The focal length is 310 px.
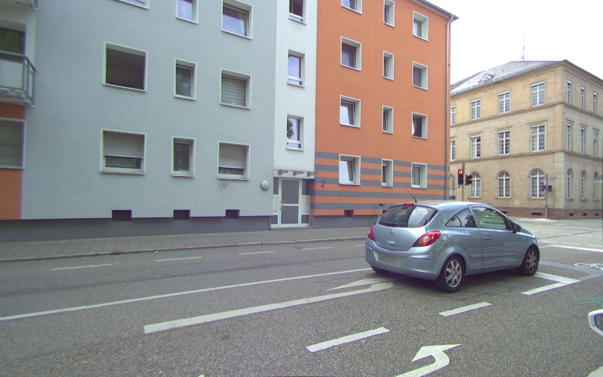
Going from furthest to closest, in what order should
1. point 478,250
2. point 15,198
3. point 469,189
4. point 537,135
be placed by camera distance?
point 469,189
point 537,135
point 15,198
point 478,250

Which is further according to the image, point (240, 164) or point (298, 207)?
point (298, 207)

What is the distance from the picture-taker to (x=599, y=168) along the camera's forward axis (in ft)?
108

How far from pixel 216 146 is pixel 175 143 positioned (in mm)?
1480

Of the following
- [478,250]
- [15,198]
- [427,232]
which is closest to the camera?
[427,232]

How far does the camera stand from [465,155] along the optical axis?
1393 inches

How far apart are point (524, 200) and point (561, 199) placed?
2.79 meters

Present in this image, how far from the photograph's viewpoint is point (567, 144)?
29.2 m

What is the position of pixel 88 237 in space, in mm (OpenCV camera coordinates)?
(-6698, 1398, 9621)

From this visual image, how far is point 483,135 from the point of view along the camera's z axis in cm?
3366

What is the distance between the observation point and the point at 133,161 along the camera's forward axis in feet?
35.4

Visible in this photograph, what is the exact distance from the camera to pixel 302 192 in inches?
568

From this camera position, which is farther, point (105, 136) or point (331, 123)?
point (331, 123)

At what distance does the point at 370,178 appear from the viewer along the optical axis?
15796 mm

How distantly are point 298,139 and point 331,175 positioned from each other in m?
2.25

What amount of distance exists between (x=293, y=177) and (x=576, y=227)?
15309mm

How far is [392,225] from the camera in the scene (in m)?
5.33

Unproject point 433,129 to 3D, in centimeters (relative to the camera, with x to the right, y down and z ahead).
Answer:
(774, -349, 1839)

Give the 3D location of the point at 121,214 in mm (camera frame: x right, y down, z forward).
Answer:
(-6182, 776, 10504)

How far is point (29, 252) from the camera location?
7.49 meters

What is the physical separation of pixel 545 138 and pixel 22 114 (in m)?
36.5

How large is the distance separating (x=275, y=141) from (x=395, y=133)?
23.6ft

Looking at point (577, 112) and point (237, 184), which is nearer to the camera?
point (237, 184)
